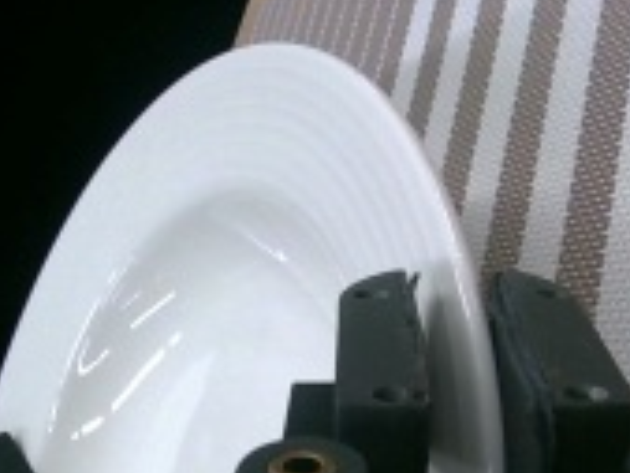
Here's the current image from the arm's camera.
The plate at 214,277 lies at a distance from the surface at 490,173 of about 7.4 centimetres.
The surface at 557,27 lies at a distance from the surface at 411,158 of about 10.4 centimetres.
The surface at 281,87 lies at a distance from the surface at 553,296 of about 8.2 centimetres.
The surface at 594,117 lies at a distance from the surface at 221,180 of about 8.4 centimetres.
